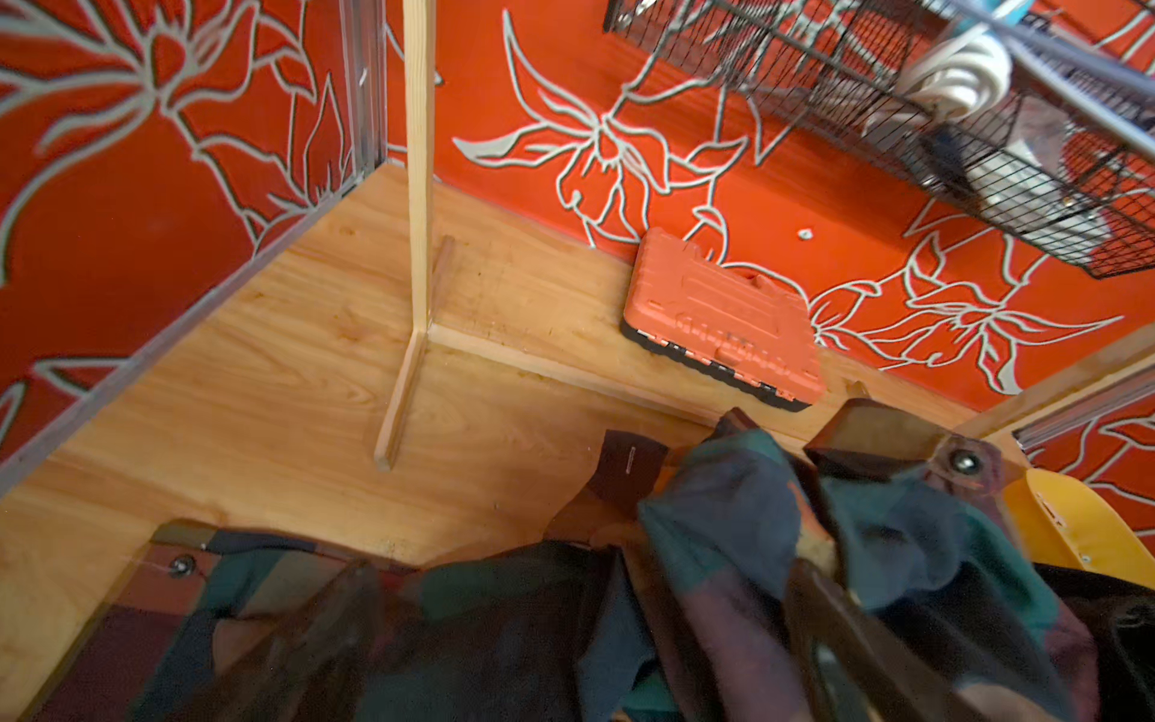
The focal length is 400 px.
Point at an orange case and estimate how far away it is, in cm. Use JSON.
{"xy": [728, 324], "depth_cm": 50.9}
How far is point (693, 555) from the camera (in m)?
0.160
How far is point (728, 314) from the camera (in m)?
0.523
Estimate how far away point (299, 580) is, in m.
0.255
